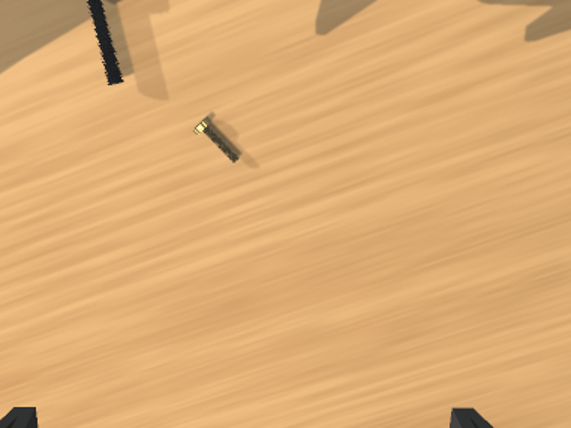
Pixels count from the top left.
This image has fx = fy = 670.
lateral correction for the bolt located at (98, 17) = left
lateral correction for the bolt located at (215, 138) = left
lateral correction for point (309, 63) = right
